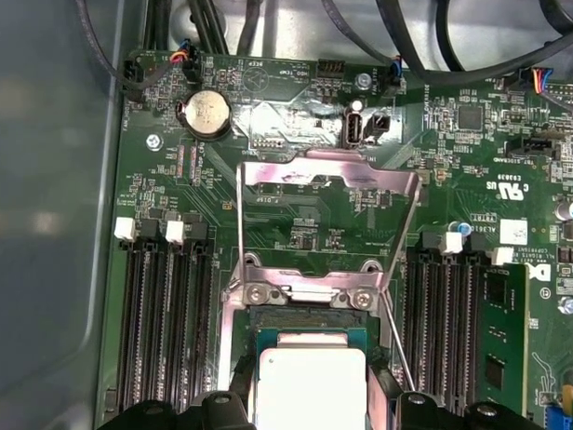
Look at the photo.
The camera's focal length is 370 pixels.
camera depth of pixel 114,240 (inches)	6
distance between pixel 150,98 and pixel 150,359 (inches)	5
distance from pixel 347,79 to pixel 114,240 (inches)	5
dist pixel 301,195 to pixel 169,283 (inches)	3
